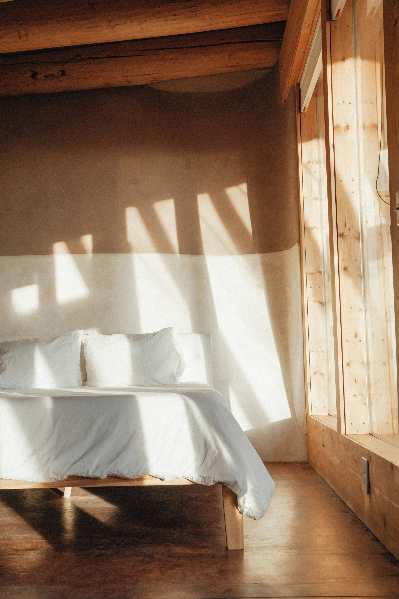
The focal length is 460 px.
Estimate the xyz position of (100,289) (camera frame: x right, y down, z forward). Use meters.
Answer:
(-0.81, -0.08, 3.81)

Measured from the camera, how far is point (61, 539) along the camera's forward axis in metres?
2.02

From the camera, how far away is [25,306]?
3832 millimetres

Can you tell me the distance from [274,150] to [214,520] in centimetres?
279

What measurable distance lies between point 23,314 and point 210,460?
2483 millimetres

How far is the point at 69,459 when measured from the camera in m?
1.93

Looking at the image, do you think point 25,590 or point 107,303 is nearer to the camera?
point 25,590

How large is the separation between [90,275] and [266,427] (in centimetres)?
186

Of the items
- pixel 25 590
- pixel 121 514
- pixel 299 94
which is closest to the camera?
pixel 25 590

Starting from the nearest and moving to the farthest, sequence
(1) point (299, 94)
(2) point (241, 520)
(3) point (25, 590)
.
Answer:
(3) point (25, 590) < (2) point (241, 520) < (1) point (299, 94)

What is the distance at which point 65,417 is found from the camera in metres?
1.95

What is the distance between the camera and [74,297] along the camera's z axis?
3.82m

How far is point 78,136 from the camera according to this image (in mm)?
3941

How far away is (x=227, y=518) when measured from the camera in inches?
74.4

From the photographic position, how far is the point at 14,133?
157 inches

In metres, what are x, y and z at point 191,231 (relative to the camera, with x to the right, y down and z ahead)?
(-0.06, -0.55, 3.80)

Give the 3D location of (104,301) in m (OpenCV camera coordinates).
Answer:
(-0.78, 0.02, 3.80)

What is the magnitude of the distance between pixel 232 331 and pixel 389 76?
7.52ft

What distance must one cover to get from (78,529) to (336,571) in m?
1.15

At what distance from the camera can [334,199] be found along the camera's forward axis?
2.51 metres

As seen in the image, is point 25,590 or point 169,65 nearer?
point 25,590

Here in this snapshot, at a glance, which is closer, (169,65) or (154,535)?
(154,535)

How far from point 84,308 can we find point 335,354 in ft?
7.00
